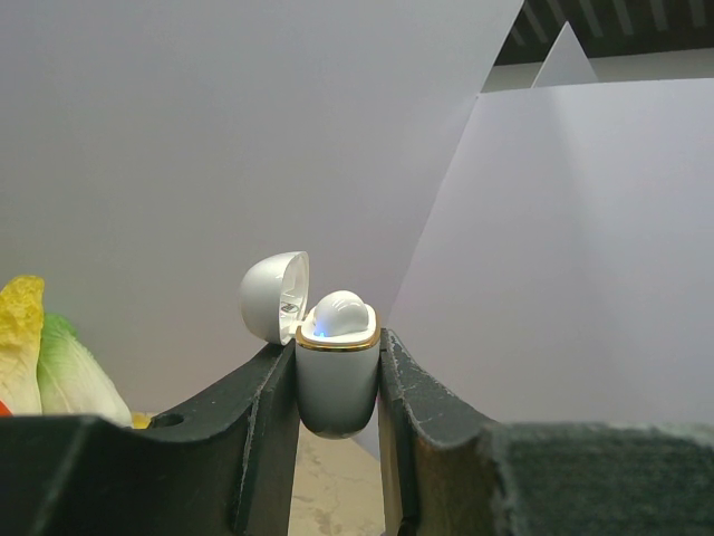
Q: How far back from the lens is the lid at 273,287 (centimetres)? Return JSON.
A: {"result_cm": 11.1}
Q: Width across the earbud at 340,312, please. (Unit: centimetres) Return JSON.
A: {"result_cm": 1.4}
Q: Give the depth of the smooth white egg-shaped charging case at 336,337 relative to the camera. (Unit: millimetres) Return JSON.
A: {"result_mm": 112}
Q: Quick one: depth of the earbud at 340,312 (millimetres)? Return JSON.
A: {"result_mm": 115}
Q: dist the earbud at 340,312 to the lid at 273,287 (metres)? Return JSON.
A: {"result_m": 0.018}
